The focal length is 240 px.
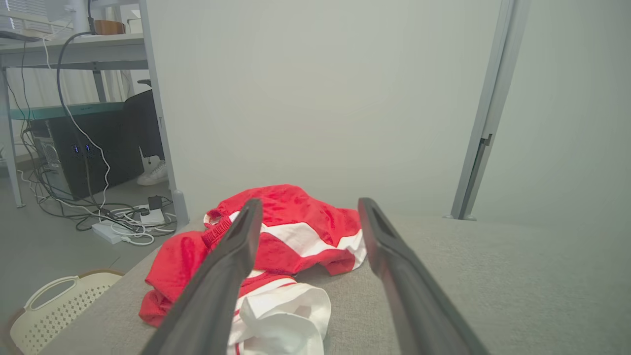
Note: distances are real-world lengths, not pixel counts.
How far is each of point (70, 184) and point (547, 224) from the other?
2.180m

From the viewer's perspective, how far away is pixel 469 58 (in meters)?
0.625

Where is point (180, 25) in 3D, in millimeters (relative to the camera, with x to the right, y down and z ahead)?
(-393, -432, 689)

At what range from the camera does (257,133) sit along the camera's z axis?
30.56 inches

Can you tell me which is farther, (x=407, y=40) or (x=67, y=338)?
(x=407, y=40)

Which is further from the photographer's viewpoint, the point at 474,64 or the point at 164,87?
the point at 164,87

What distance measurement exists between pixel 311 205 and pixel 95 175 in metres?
1.694

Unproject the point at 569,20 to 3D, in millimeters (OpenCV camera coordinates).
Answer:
(634, -383, 558)

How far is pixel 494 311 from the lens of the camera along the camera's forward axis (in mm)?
260

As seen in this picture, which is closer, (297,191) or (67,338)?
(67,338)

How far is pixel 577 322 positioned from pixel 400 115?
0.561 m

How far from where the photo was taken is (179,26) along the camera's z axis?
2.268ft

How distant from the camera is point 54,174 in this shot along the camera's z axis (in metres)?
1.281

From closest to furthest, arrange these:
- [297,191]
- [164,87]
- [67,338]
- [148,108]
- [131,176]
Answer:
[67,338] < [297,191] < [164,87] < [148,108] < [131,176]

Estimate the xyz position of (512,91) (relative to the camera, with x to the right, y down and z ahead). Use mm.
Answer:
(538, -223, 643)

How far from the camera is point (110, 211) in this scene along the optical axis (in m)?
1.244

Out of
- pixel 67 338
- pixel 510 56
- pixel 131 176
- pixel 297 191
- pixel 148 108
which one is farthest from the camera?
pixel 131 176

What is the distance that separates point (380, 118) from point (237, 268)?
69.2cm

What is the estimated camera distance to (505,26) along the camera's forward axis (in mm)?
589

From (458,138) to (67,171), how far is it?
187.5cm

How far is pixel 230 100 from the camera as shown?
0.749m

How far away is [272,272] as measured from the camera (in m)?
0.275

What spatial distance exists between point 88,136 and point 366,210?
1807mm
